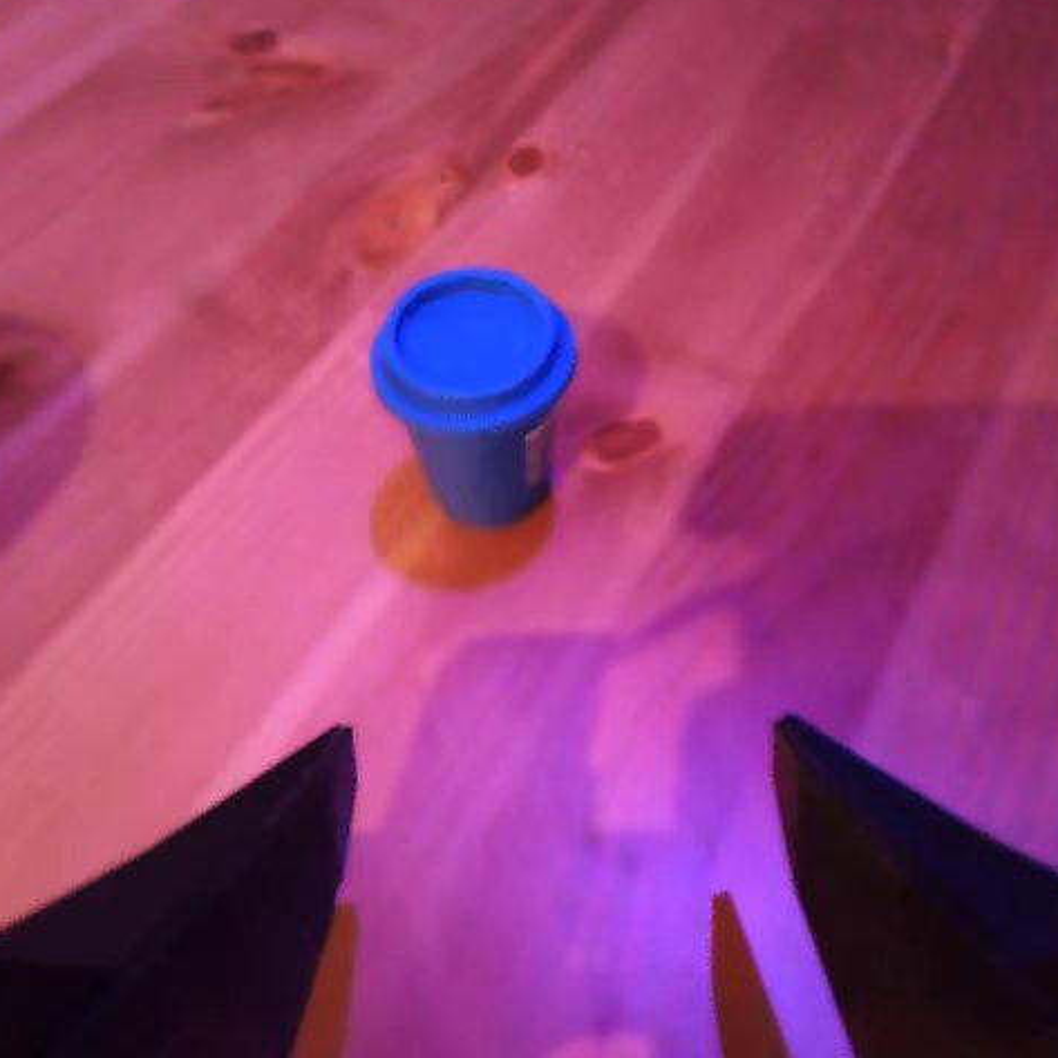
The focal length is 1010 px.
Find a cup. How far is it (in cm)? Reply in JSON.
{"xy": [475, 352], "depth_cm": 17.3}
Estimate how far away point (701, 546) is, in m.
0.20
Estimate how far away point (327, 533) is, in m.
0.20
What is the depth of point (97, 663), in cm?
18.8
